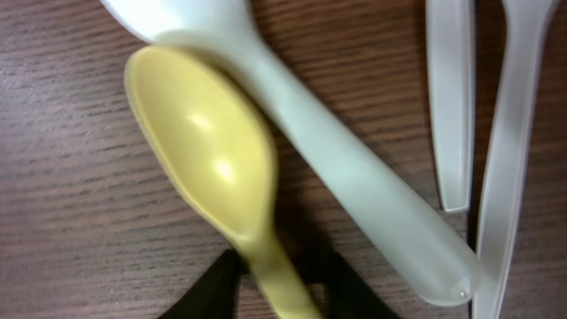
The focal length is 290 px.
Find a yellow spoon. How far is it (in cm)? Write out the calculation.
Pixel: (205, 131)
Edges: (192, 206), (274, 157)
Span in pixels = √((274 − 192)² + (206 − 157)²) = 96 px
Physical span ≈ 2.8 cm
Distance from the camera = focal length × physical span / span in pixels = 290 × 2.8 / 96 = 8.5 cm
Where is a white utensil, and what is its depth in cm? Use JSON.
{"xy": [207, 25], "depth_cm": 7.7}
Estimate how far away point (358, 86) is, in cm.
8.5
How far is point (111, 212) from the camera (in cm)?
9.6
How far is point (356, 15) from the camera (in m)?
0.080
